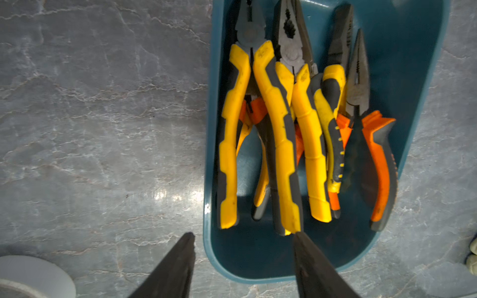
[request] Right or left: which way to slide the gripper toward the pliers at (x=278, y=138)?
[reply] right
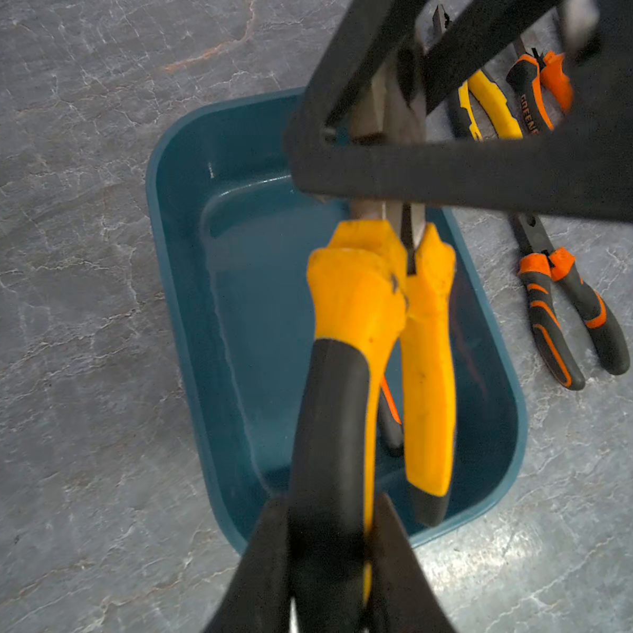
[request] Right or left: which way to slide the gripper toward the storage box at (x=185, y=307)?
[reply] left
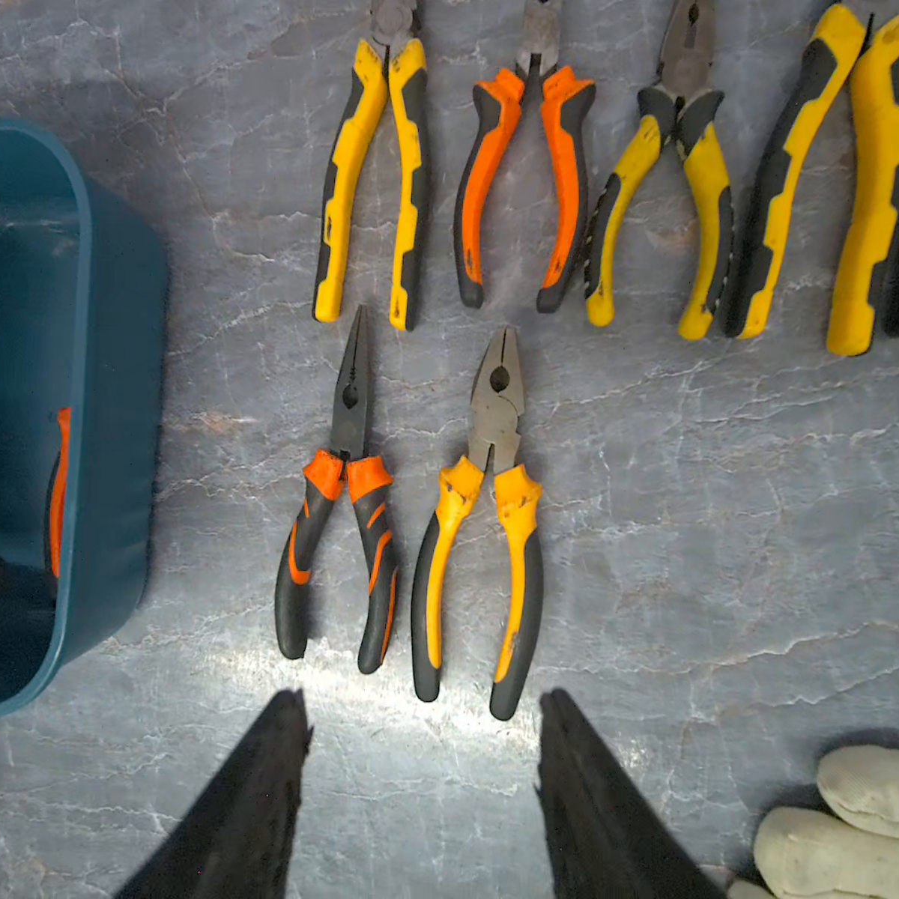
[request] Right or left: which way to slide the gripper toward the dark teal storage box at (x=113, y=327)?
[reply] left
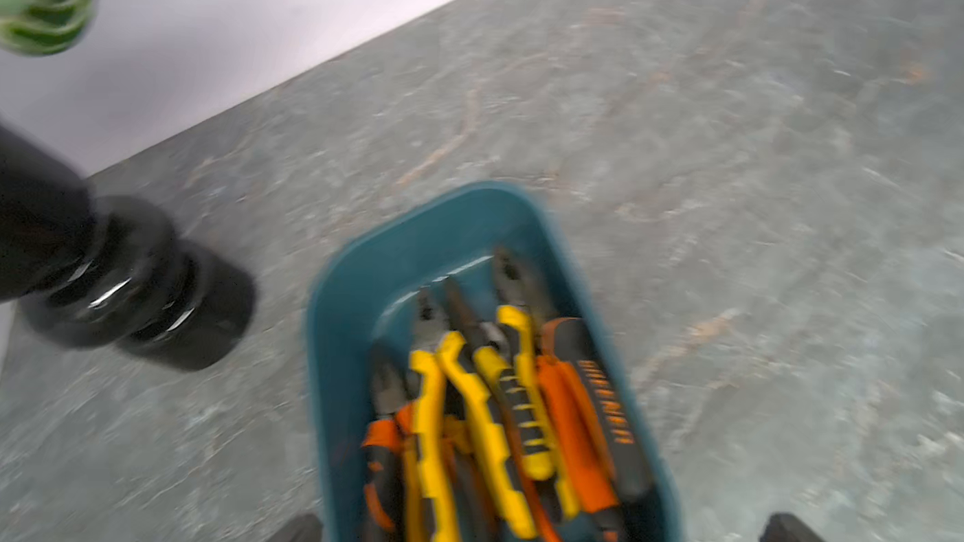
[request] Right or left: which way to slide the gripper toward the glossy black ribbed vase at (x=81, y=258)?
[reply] left
